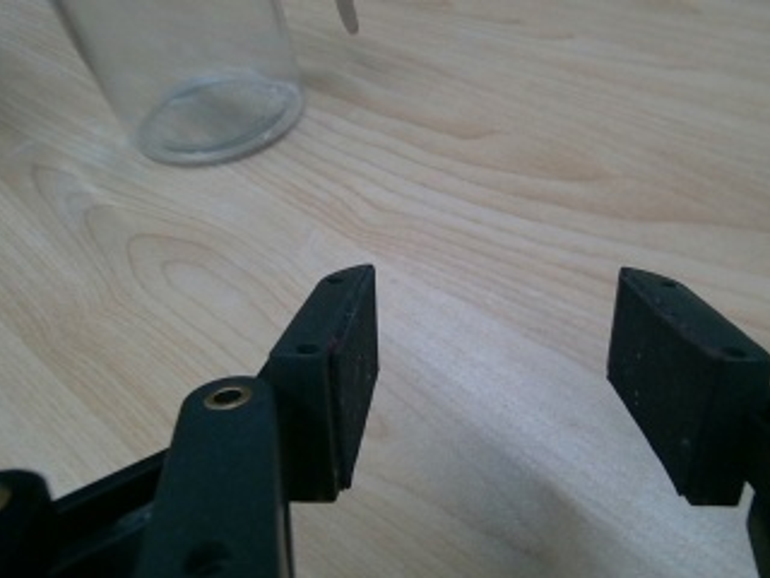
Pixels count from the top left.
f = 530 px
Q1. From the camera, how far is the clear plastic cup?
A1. Roughly 7.6 inches from the viewpoint.

